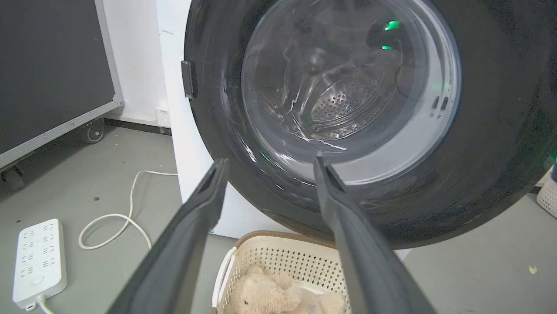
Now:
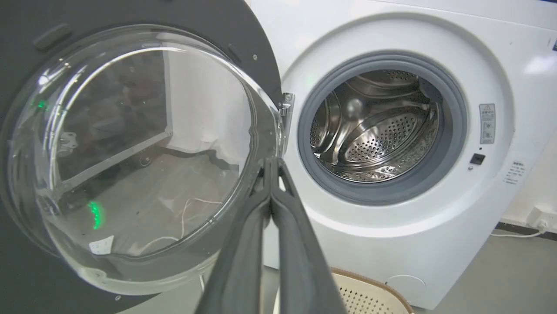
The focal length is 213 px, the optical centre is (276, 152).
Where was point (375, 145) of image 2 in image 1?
[341, 101]
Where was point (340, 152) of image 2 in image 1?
[305, 111]
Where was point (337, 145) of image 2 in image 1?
[302, 103]
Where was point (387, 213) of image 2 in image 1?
[345, 172]
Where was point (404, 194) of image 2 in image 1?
[362, 149]
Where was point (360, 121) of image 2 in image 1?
[324, 74]
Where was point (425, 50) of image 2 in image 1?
out of view
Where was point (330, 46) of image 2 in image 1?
out of view
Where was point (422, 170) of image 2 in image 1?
[382, 120]
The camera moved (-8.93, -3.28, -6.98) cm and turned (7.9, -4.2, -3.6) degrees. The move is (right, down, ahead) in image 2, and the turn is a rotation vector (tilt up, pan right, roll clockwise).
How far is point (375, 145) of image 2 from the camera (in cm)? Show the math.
Same point in image 1: (341, 101)
Lens distortion: small
Corrected for the turn = (341, 101) rotated by (-7.9, 4.2, 3.6) degrees = (359, 135)
Shift in x = 359 − 375 = -16 px
Pixels from centre = 359 − 276 = 83 px
Depth = (focal length × move right − pixels from centre × move ahead) / shift = (213 × (-8.93) − 83 × (-6.98)) / (-16) = (-1902.09 − (-579.34)) / (-16) = -1322.75 / (-16) = 82.7 cm
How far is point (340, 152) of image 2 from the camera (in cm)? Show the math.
Same point in image 1: (305, 111)
Lens distortion: small
Corrected for the turn = (305, 111) rotated by (-7.9, 4.2, 3.6) degrees = (322, 143)
Shift in x = 322 − 340 = -18 px
Pixels from centre = 322 − 276 = 46 px
Depth = (focal length × move right − pixels from centre × move ahead) / shift = (213 × (-8.93) − 46 × (-6.98)) / (-18) = (-1902.09 − (-321.08)) / (-18) = -1581.01 / (-18) = 87.8 cm
